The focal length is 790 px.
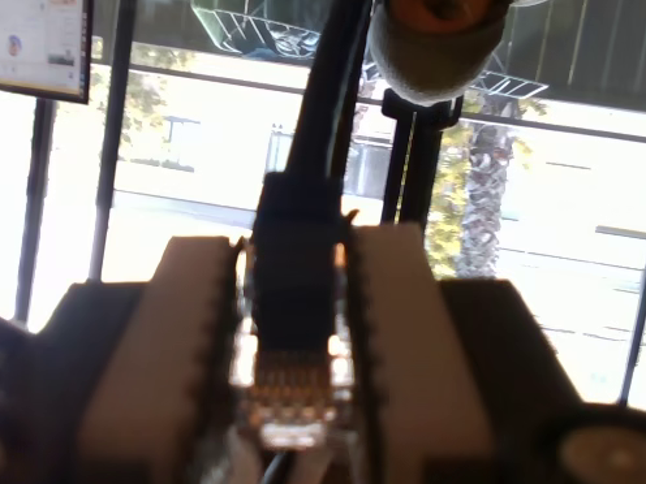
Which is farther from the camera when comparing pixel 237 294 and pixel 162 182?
pixel 162 182

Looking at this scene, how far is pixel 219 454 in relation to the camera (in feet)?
0.260

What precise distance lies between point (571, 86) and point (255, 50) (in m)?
1.243

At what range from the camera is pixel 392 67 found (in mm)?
1205

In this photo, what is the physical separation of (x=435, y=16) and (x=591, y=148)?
2.254 metres

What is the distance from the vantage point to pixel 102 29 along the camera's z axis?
249.2 cm

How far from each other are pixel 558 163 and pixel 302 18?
1212mm

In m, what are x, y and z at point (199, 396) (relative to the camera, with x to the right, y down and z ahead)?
(-0.012, 0.015, 0.078)

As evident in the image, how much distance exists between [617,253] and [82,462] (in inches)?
130.99

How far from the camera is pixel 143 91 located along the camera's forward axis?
123.56 inches

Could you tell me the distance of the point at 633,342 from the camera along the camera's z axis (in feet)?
9.968

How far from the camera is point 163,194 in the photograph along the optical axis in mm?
3205

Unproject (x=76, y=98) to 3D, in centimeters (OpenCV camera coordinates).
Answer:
(-60.5, -35.2, 194.3)

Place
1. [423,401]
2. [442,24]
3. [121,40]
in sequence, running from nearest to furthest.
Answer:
[423,401] < [442,24] < [121,40]

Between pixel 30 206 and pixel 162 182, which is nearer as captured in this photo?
pixel 30 206

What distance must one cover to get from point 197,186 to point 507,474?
319.2 cm

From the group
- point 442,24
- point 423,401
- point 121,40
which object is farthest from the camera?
point 121,40

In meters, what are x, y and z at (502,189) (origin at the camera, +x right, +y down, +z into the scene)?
(0.748, -0.220, 3.346)

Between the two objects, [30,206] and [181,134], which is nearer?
[30,206]

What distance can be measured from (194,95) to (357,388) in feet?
10.404

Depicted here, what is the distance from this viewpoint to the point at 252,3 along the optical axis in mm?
2740

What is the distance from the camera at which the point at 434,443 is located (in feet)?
0.246

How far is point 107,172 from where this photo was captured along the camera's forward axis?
2630mm
